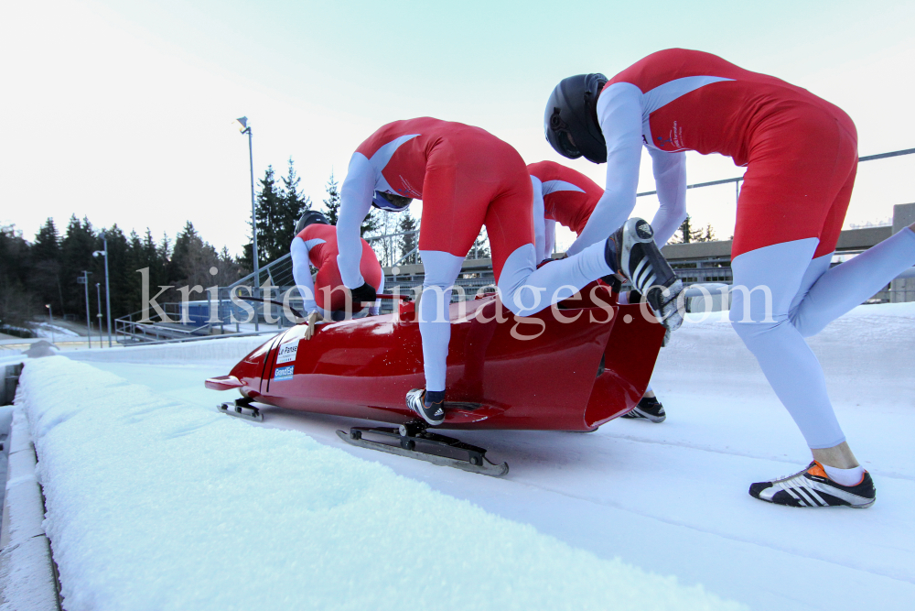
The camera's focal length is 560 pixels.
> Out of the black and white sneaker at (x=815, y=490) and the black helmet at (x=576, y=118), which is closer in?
black and white sneaker
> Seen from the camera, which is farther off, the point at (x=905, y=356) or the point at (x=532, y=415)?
point at (x=905, y=356)
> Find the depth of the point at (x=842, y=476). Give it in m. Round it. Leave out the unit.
1.2
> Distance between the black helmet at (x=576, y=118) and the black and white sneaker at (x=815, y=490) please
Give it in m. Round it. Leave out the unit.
1.2
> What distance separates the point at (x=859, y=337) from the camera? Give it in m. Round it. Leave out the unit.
2.0
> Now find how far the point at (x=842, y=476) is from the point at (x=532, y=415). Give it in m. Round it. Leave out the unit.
0.7
